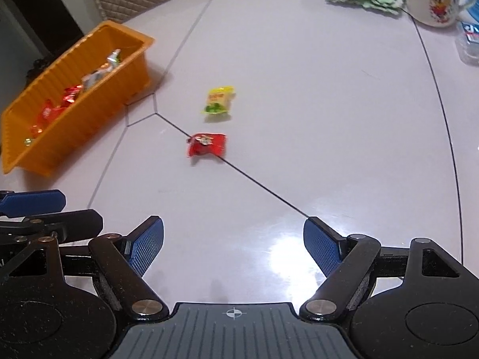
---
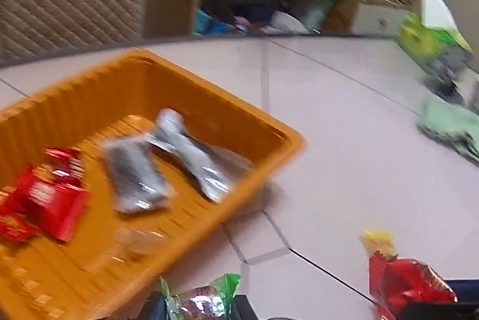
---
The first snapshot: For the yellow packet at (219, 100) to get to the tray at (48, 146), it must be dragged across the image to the left.
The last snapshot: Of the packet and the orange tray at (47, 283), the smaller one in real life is the packet.
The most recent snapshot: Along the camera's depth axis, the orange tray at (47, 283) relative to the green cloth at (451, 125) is closer.
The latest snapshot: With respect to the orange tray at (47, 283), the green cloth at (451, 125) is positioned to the right in the frame.
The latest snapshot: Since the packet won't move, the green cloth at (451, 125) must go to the left in the image to meet it.
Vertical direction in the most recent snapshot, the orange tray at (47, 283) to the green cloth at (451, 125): up.
